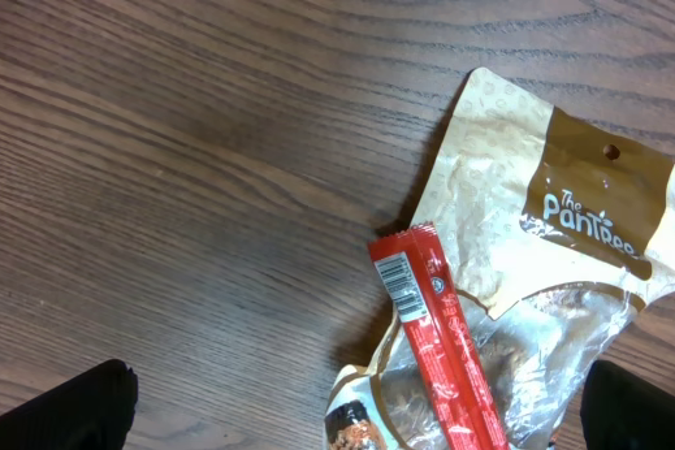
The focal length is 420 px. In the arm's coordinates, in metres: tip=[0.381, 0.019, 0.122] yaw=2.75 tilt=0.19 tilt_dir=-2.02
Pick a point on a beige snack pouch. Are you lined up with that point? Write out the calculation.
Beige snack pouch: at (579, 223)
Spot straight below the gripper: (346, 234)
Error right in the image ~ 0.107 m
Error up in the image ~ 0.013 m
Image right, in the arm's axes = (cos(yaw), sin(yaw)) = (cos(2.75), sin(2.75)) = (-0.924, 0.382)
Image up, in the arm's axes = (-sin(yaw), cos(yaw)) = (-0.382, -0.924)
Move = error right * image right + error up * image up = 0.107 * (-0.924, 0.382) + 0.013 * (-0.382, -0.924) = (-0.104, 0.029) m
Target = tip + move = (0.381, 0.019) + (-0.104, 0.029) = (0.277, 0.048) m
Length of the move = sqrt((-0.104)**2 + 0.029**2) = 0.108 m
Lined up (within 0.02 m)? 0.108 >= 0.02, so no
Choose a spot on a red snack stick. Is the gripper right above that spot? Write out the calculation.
Red snack stick: at (406, 254)
Spot straight below the gripper: (346, 234)
Error right in the image ~ 0.029 m
Error up in the image ~ -0.004 m
Image right, in the arm's axes = (cos(yaw), sin(yaw)) = (cos(2.75), sin(2.75)) = (-0.924, 0.382)
Image up, in the arm's axes = (-sin(yaw), cos(yaw)) = (-0.382, -0.924)
Move = error right * image right + error up * image up = 0.029 * (-0.924, 0.382) + (-0.004) * (-0.382, -0.924) = (-0.025, 0.015) m
Target = tip + move = (0.381, 0.019) + (-0.025, 0.015) = (0.356, 0.034) m
Length of the move = sqrt((-0.025)**2 + 0.015**2) = 0.029 m
Lined up (within 0.02 m)? 0.029 >= 0.02, so no
